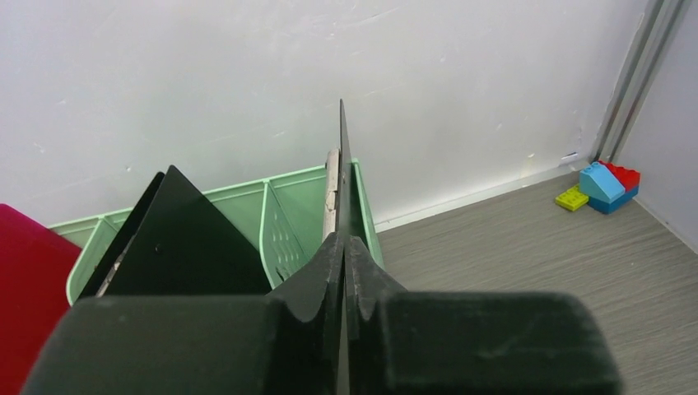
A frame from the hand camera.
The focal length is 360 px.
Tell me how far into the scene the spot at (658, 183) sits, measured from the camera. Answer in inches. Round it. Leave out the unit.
21
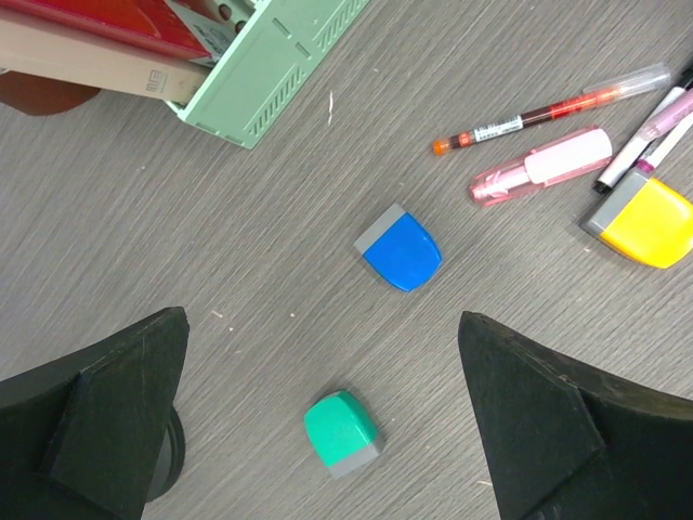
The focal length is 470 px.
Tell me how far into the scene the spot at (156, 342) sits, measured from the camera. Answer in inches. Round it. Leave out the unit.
5
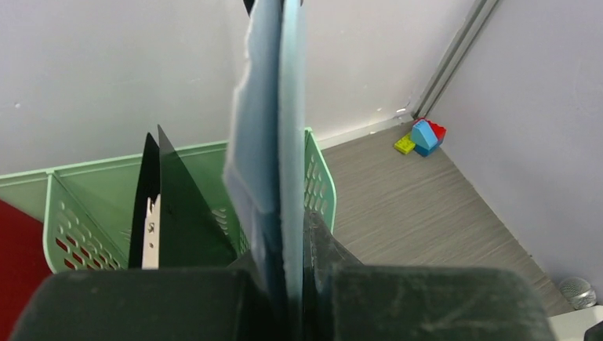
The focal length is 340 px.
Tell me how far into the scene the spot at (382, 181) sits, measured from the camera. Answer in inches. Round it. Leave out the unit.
27
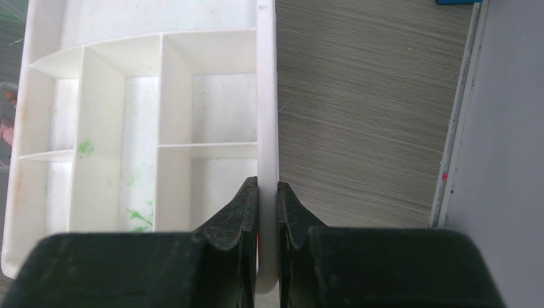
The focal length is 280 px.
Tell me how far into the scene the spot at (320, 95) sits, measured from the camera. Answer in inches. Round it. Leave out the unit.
16
